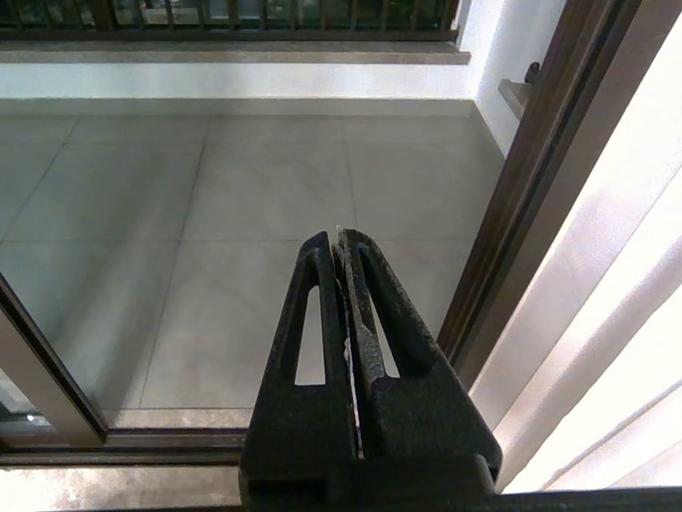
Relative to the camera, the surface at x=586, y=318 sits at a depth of 0.5 metres.
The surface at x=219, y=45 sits 1.9 metres from the camera.
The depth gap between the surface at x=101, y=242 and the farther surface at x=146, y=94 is 0.6 metres.
